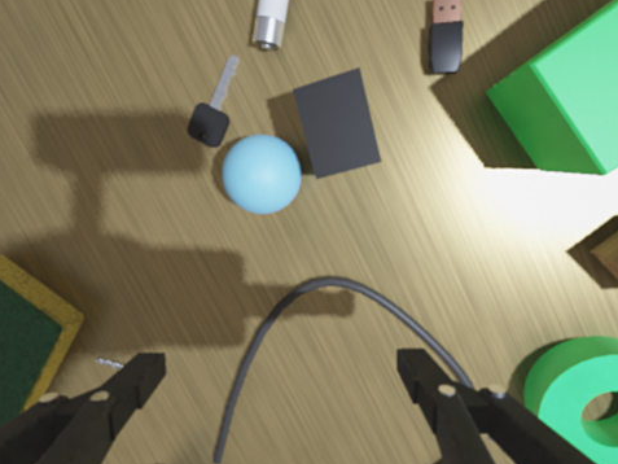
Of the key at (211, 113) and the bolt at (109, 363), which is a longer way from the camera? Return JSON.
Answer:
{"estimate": "bolt"}
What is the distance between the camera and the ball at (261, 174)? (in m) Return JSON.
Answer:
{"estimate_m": 0.161}
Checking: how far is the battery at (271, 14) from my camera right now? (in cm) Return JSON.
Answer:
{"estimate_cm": 17.1}
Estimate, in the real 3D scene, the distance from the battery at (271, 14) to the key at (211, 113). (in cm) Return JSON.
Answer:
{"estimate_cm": 5.9}
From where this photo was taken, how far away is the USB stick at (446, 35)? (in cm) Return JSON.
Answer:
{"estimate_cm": 16.5}
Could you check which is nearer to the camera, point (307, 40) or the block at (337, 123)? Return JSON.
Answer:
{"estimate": "block at (337, 123)"}
